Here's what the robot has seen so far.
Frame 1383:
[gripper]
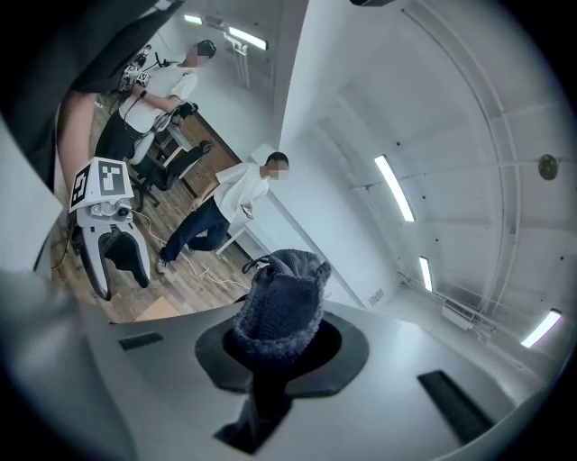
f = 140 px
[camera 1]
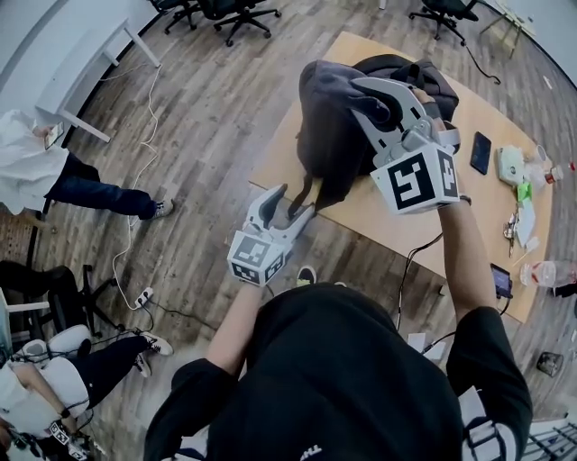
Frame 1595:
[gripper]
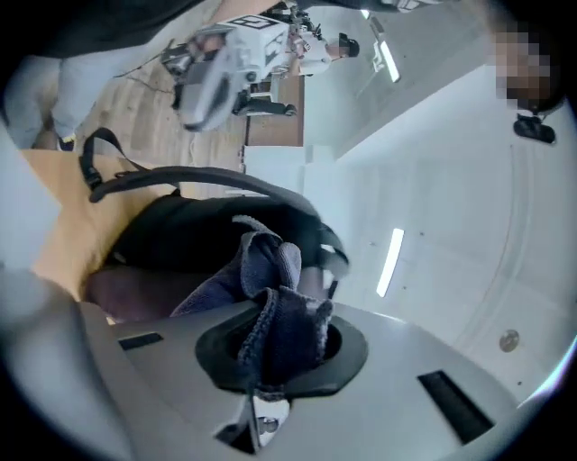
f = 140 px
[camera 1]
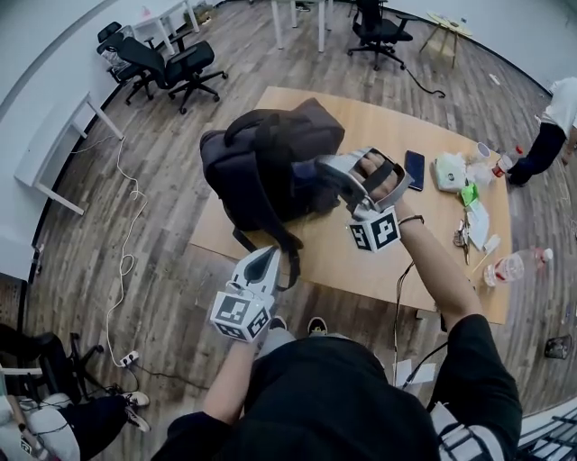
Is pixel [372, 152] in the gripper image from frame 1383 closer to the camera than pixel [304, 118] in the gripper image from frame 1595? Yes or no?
Yes.

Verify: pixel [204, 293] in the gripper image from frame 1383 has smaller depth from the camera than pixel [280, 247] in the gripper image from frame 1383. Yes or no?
Yes.

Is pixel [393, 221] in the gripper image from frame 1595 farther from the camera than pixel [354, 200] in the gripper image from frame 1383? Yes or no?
No.

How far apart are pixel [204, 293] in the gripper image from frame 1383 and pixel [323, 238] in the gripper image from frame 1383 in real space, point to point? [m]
2.68 metres.

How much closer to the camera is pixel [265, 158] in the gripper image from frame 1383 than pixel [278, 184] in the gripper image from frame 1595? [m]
0.48 metres.

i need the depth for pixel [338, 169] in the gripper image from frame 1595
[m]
2.89 metres.

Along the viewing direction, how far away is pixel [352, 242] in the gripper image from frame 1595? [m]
3.27 metres.

